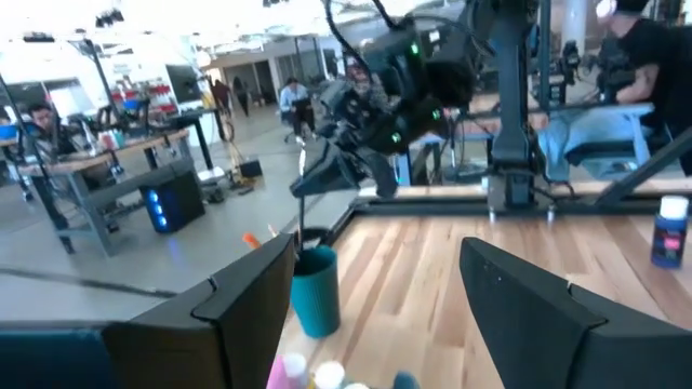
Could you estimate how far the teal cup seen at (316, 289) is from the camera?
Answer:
17.5 inches.
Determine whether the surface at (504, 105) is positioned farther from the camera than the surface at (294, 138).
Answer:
No.
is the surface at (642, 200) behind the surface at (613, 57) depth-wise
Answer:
No.
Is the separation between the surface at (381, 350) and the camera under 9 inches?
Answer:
No.
